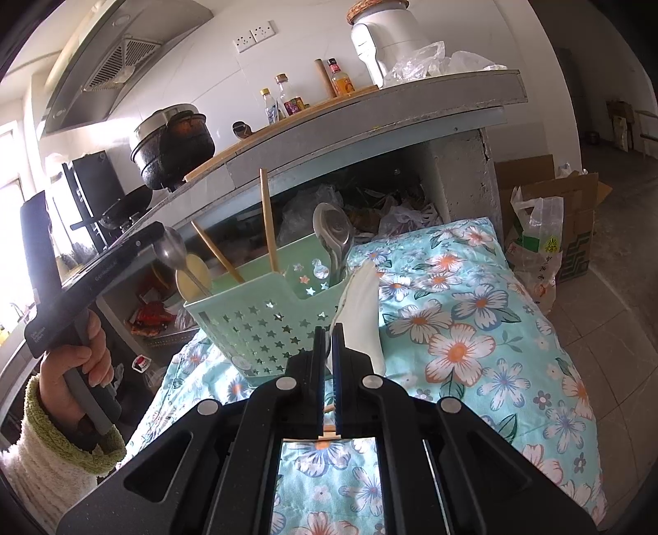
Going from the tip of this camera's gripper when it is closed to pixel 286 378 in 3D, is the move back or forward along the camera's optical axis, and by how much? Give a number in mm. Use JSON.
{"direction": "back", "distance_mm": 50}

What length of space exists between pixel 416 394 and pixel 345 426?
0.171 m

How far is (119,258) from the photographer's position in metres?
0.147

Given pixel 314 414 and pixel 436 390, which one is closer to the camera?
pixel 314 414

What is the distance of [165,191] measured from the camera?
1.040 meters

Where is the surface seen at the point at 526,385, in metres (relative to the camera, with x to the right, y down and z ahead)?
(0.168, 0.095, 0.146)

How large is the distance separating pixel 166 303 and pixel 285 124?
93.0 cm

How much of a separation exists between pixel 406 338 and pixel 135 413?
1.263m

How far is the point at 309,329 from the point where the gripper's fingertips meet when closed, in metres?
0.114

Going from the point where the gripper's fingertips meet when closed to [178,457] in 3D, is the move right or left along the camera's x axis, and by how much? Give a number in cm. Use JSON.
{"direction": "left", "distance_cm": 4.3}

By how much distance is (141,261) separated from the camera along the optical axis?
622 mm

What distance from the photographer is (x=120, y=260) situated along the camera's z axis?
0.484ft

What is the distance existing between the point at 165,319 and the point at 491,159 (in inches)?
50.86

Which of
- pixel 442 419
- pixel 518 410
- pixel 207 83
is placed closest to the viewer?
pixel 442 419

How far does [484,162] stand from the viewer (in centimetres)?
41.2

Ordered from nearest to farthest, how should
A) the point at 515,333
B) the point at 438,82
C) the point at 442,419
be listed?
the point at 442,419 < the point at 515,333 < the point at 438,82

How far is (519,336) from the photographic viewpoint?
18.6 cm

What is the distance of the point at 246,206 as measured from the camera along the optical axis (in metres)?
0.523

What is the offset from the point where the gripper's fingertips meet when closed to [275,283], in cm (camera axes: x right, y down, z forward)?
(-4.4, -2.7, 8.4)

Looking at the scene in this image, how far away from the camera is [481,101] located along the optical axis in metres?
0.309

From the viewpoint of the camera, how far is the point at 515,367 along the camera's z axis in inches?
6.46

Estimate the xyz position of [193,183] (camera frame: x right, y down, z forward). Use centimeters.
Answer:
(-28.0, -18.5, 45.7)

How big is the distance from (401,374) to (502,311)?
12.8 cm

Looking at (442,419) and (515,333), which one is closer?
(442,419)

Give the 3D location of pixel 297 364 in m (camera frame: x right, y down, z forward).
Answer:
(-0.011, 0.035, 0.091)

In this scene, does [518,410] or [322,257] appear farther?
[322,257]

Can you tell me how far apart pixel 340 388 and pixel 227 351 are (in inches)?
9.10
